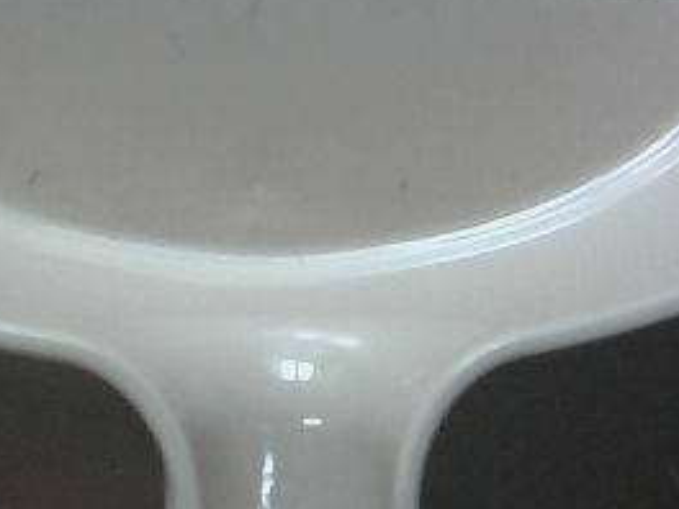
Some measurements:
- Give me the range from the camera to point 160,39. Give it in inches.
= 7.4
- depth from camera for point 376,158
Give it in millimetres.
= 190
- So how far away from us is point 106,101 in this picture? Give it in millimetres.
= 186
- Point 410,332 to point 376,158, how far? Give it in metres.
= 0.049
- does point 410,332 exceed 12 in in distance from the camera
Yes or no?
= No
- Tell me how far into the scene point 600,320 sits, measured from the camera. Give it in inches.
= 6.1
